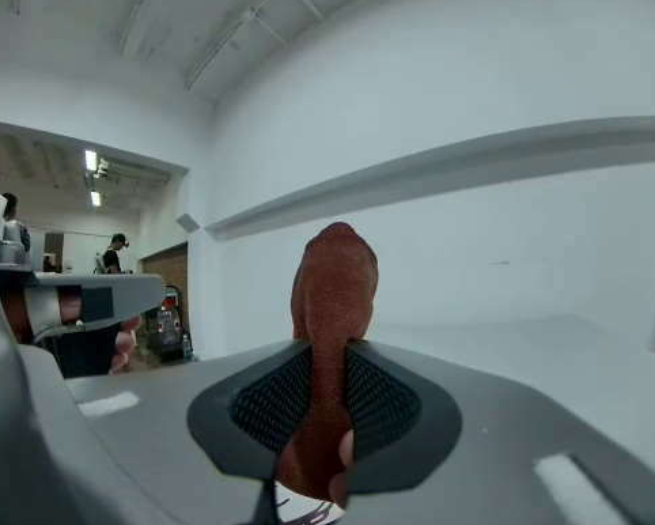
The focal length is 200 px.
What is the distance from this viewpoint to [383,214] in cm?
94.9

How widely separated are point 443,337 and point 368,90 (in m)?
1.160

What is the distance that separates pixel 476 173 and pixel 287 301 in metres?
1.247

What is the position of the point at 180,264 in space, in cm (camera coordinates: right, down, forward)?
(-209.4, 6.8, 258.4)

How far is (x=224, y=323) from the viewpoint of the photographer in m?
1.805

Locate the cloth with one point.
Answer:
(333,280)

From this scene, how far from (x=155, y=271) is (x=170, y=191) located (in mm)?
1708

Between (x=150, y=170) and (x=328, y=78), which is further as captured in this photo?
(x=150, y=170)

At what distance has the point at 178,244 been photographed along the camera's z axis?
94.32 inches

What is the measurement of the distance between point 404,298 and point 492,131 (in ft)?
2.567

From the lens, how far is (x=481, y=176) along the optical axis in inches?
26.90

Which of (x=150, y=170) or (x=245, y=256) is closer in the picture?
(x=245, y=256)

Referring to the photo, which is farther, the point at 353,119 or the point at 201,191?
the point at 201,191

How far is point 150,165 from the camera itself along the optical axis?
150.6 cm

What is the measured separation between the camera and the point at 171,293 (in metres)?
2.425

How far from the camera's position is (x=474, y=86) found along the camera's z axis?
0.537m

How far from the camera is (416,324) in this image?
869 mm

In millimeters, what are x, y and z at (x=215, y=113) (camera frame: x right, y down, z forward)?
(-1314, -1671, 1831)
